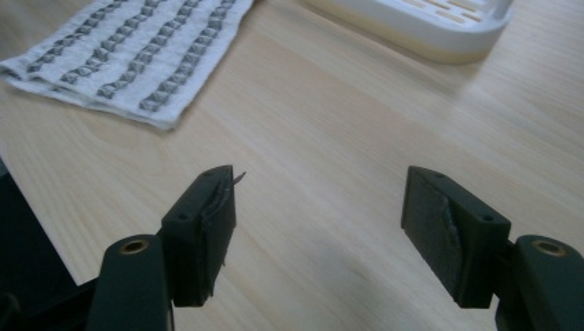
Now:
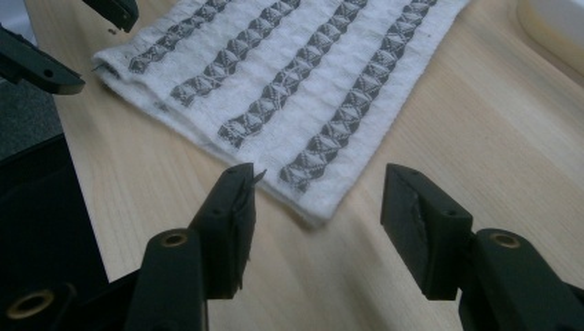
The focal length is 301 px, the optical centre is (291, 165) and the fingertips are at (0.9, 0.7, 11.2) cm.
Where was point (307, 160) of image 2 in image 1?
[158, 96]
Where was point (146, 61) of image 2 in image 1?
[39, 64]
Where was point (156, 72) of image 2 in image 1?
[47, 69]
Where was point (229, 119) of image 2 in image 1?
[103, 84]
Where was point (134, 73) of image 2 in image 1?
[31, 73]
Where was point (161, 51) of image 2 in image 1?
[51, 57]
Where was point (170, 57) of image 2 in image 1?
[57, 59]
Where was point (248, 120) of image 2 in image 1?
[118, 84]
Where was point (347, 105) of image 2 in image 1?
[185, 62]
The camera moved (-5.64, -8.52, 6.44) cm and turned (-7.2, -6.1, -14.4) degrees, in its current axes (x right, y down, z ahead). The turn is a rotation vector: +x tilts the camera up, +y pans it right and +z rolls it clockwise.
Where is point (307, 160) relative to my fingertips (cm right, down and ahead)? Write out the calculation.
Same point in image 1: (158, 96)
Lens distortion: small
With the camera's turn undone = (158, 96) rotated by (7.2, 6.1, 14.4) degrees = (215, 31)
Parallax in y = 31 - 160 = -129 px
Pixels from centre = 31 - 165 = -134 px
Depth = (focal length * move down - pixels from centre * move ahead) / parallax = (301 * (-8.52) - (-134) * 6.44) / (-129) = (-2564.52 - (-862.96)) / (-129) = -1701.56 / (-129) = 13.2 cm
Right of the camera = (x - centre x) * depth / focal length = (307 - 291) * 13.2 / 301 = 0.7 cm
Down from the camera = (y - centre y) * depth / focal length = (160 - 165) * 13.2 / 301 = -0.2 cm
From the fingertips = (right, down, depth) - fingertips = (0.7, -0.2, 13.2) - (0.9, 0.7, 11.2) = (-0.2, -0.9, 2.0) cm
Between the fingers? no
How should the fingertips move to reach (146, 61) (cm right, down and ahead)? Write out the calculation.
Same point in image 1: (39, 64)
Lens distortion: small
With the camera's turn undone = (39, 64) rotated by (7.2, 6.1, 14.4) degrees = (112, -26)
Parallax in y = -26 - 61 = -87 px
Pixels from centre = -26 - 165 = -191 px
Depth = (focal length * move down - pixels from centre * move ahead) / parallax = (301 * (-8.52) - (-191) * 6.44) / (-87) = (-2564.52 - (-1230.04)) / (-87) = -1334.48 / (-87) = 15.3 cm
Right of the camera = (x - centre x) * depth / focal length = (146 - 291) * 15.3 / 301 = -7.4 cm
Down from the camera = (y - centre y) * depth / focal length = (61 - 165) * 15.3 / 301 = -5.3 cm
From the fingertips = (right, down, depth) - fingertips = (-7.4, -5.3, 15.3) - (0.9, 0.7, 11.2) = (-8.3, -6.0, 4.1) cm
Between the fingers? no
